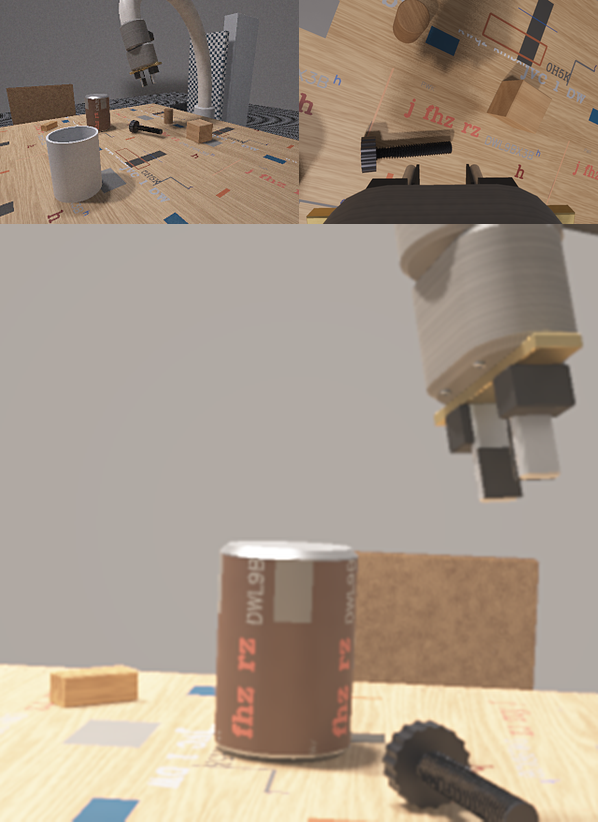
Q1. I need to know which is nearer the camera, the cylinder at column 410, row 21 or the bolt at column 397, row 152.
A1. The cylinder

Q2. what depth is the block at column 519, row 105 at
A2. 259 millimetres

Q3. How far does the point at column 513, row 103 lie from the point of view of this shot?
A3. 256 millimetres

Q4. Can you tell how far the point at column 513, row 25 is from the camera?
A4. 301 millimetres

Q5. Would you say the point at column 449, row 40 is behind the point at column 587, row 150, depth-wise, from the camera's view? (yes/no)
A5. No

Q6. Does the point at column 319, row 204 sit beyond the 100 millimetres mark from the camera? (yes/no)
A6. Yes

Q7. Estimate depth: the point at column 525, row 125.
A7. 264 millimetres

